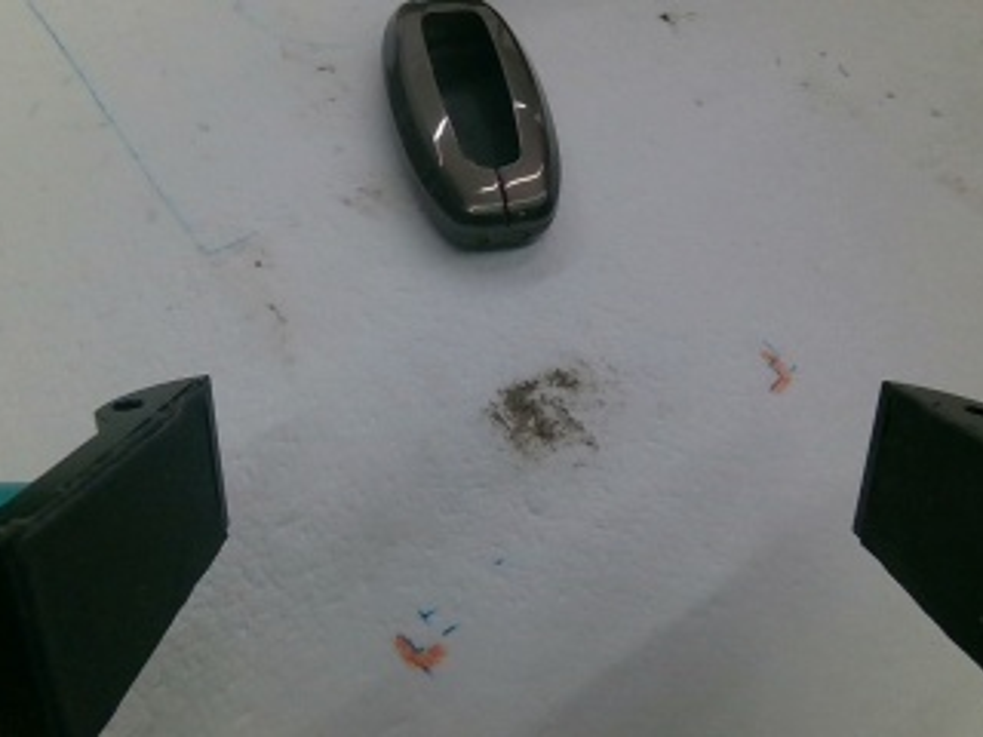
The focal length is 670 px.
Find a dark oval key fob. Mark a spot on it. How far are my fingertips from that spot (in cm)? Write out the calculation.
Where the fingertips would meet: pixel (530, 413), depth ≈ 11.4 cm
Dark oval key fob: pixel (474, 127), depth ≈ 16.8 cm
Forward = object depth − fingertip depth = 16.8 − 11.4 = 5.4 cm
Right of the fingertips ≈ -0.9 cm
Down from the fingertips ≈ -6.8 cm
Distance = √(forward² + right² + down²) = √(5.4² + (-0.9)² + (-6.8)²) = 8.7 cm
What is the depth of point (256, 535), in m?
0.128
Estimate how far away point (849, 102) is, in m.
0.206
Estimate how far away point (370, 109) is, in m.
0.192
